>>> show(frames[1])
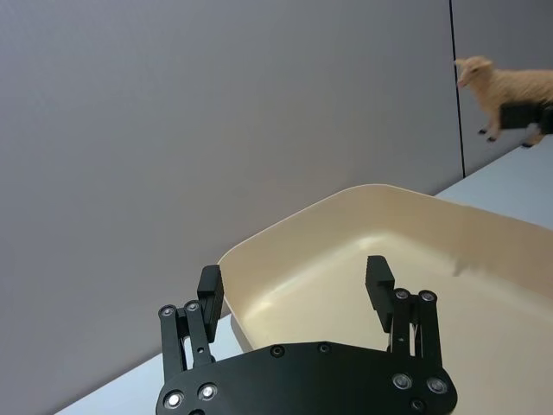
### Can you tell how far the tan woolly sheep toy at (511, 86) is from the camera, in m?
0.246 metres

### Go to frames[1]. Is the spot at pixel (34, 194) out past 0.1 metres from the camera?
yes

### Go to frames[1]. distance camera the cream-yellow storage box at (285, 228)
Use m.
0.427 metres

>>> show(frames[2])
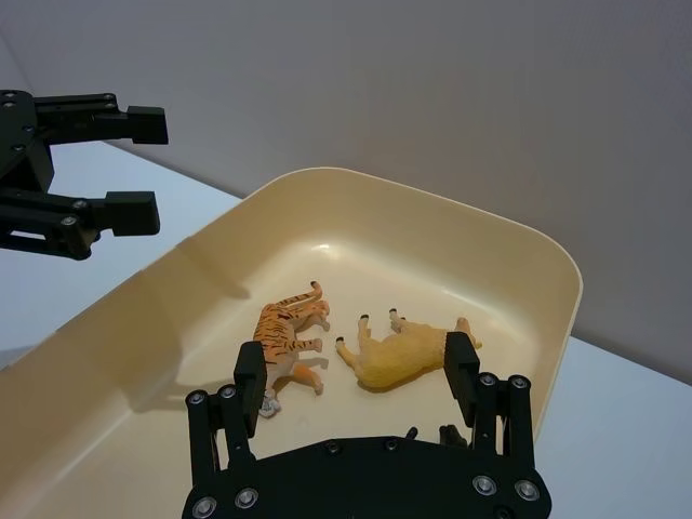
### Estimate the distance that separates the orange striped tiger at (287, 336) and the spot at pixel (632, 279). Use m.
0.238 metres

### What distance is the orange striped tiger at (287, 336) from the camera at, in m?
0.313 metres

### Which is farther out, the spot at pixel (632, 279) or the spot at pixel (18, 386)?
the spot at pixel (632, 279)

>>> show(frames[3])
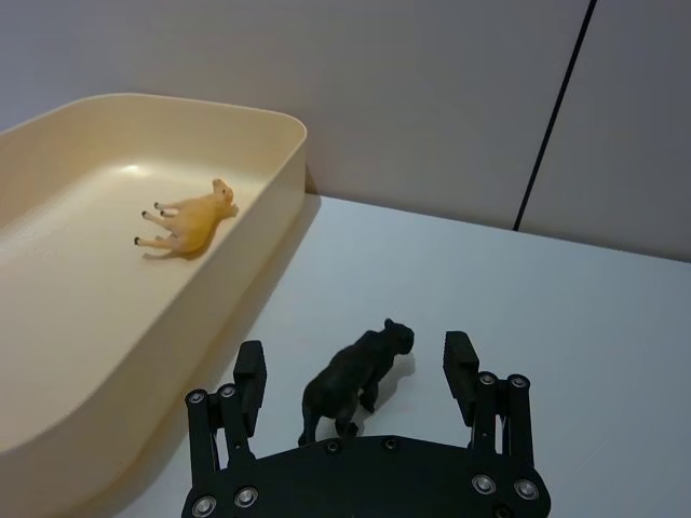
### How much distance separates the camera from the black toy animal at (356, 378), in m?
0.223 metres

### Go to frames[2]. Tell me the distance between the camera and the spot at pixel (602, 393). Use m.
0.288 metres

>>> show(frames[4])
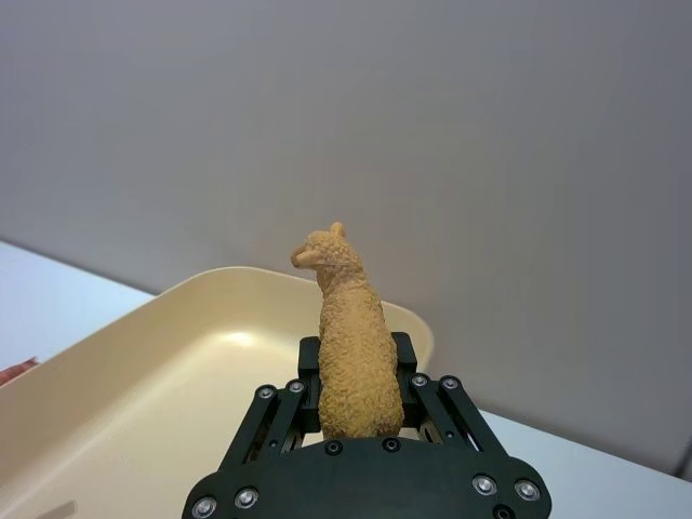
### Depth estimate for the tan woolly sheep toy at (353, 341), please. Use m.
0.152 metres

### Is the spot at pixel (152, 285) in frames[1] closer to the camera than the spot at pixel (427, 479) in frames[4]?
no

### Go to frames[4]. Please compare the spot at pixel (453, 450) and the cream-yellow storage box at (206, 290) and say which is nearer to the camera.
the spot at pixel (453, 450)

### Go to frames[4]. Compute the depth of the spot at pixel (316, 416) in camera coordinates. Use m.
0.145 metres

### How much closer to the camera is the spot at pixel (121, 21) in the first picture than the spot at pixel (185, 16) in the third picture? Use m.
0.070 metres

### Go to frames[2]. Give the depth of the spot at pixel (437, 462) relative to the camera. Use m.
0.111 metres

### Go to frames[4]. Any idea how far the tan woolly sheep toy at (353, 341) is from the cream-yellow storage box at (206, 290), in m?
0.316 metres

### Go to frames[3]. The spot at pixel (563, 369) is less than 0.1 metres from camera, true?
no

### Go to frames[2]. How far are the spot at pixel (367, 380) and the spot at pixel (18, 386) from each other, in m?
0.207 metres

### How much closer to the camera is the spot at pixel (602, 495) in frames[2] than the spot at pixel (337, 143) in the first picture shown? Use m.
0.194 metres

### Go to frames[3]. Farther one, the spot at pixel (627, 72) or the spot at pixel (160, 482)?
the spot at pixel (627, 72)

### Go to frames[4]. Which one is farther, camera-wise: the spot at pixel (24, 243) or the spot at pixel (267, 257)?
the spot at pixel (24, 243)

